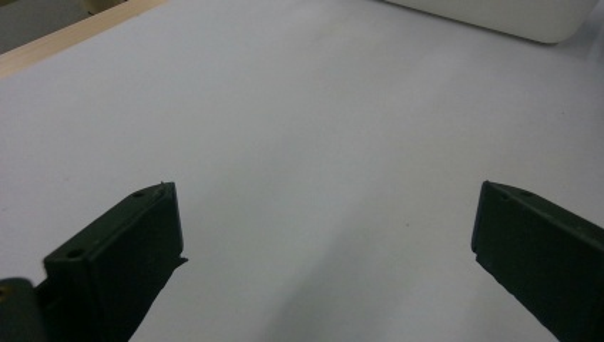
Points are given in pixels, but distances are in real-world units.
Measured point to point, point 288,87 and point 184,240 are 15 centimetres apart.
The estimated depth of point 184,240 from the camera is 18 centimetres.
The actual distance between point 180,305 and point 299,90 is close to 18 centimetres.
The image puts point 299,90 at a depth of 26 centimetres.
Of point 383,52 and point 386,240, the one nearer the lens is point 386,240.
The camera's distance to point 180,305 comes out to 16 centimetres.
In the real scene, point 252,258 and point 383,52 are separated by 23 centimetres, point to point.
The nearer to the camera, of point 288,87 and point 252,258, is point 252,258.
